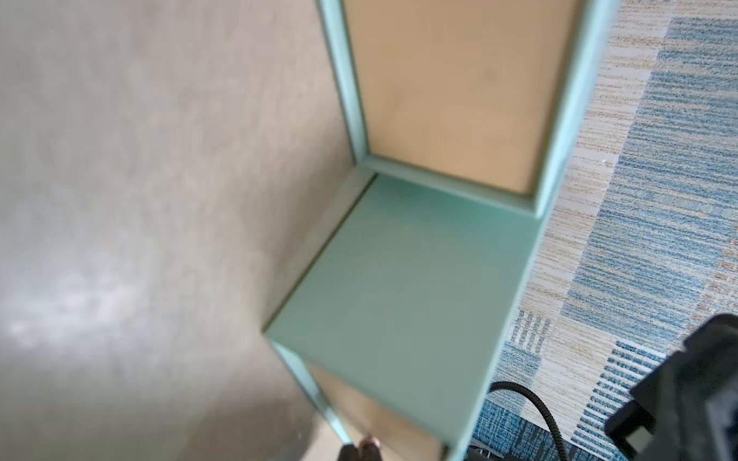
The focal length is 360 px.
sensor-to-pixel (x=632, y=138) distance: 49.2 cm.
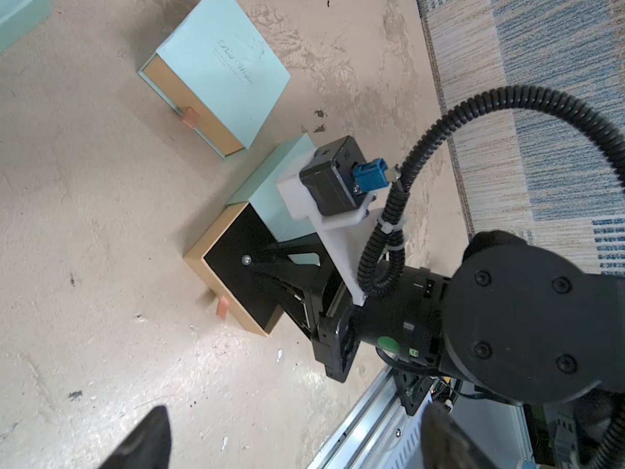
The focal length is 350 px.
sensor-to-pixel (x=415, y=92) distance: 57.0 cm.
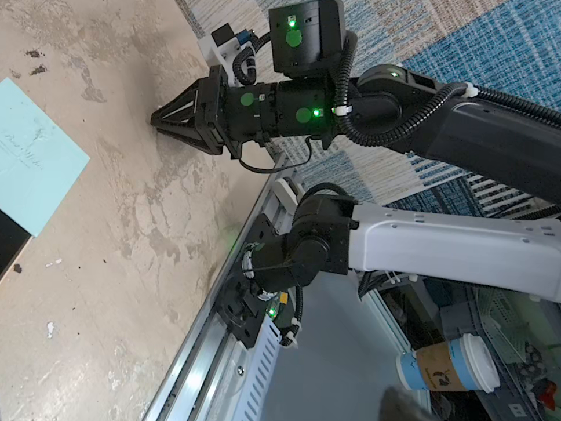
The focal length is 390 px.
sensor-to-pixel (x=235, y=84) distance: 49.9 cm.
